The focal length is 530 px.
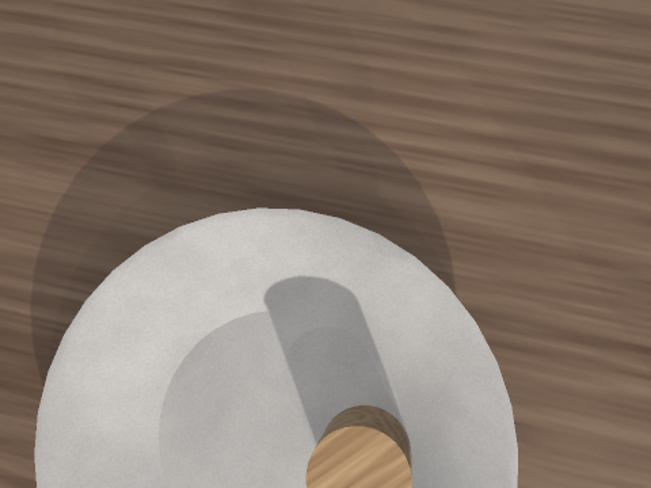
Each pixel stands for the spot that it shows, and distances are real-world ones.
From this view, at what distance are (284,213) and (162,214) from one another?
5.8cm

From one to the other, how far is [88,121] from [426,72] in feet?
0.44

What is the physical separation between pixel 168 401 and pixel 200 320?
33mm

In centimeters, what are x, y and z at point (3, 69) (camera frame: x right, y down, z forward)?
(-13.1, -7.1, 22.2)

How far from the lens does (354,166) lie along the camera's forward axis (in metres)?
0.20

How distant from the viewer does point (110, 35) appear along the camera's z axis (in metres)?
0.21

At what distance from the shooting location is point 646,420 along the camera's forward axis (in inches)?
6.88

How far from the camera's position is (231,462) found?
192 mm

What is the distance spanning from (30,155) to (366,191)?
13.6 centimetres

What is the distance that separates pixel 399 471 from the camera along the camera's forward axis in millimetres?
156

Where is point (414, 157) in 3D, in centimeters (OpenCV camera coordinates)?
(3.3, -3.2, 19.3)

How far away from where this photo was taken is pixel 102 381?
190 mm

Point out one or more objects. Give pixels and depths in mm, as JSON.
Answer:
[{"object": "plate", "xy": [267, 362], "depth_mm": 192}, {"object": "cylinder", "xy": [361, 452], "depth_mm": 158}]

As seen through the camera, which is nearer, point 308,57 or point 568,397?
point 568,397

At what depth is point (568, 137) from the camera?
18.5 centimetres

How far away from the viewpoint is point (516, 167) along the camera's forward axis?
0.614 feet

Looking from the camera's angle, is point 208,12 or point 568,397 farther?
point 208,12
